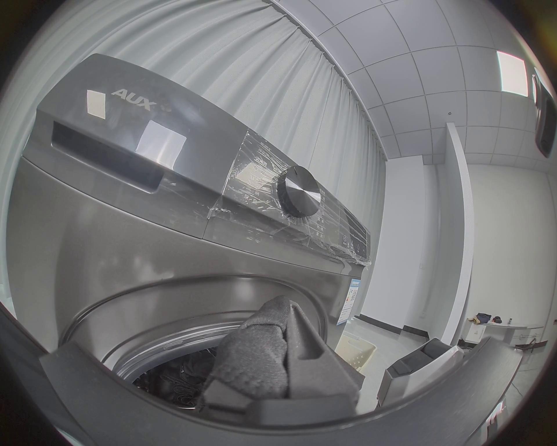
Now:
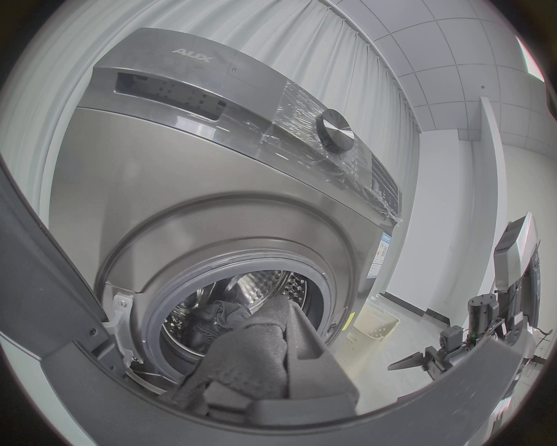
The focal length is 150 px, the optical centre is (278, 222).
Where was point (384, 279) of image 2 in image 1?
[358, 303]
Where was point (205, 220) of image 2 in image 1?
[152, 303]
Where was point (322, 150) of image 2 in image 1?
[283, 217]
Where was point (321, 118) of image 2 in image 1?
[284, 178]
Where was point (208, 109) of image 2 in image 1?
[147, 176]
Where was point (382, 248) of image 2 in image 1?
[352, 294]
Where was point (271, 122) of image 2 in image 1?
[219, 194]
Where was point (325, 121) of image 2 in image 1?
[289, 181]
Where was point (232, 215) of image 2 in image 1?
[181, 297]
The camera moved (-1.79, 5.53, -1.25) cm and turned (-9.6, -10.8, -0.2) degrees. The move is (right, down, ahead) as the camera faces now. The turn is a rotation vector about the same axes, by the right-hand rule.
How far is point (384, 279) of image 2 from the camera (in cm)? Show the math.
Match in image 1: (358, 303)
Lens distortion: too large to triangulate
Depth by eye: about 177.4 cm
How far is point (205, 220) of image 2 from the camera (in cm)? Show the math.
Match in image 1: (152, 303)
Lens distortion: too large to triangulate
Depth by eye: about 14.3 cm
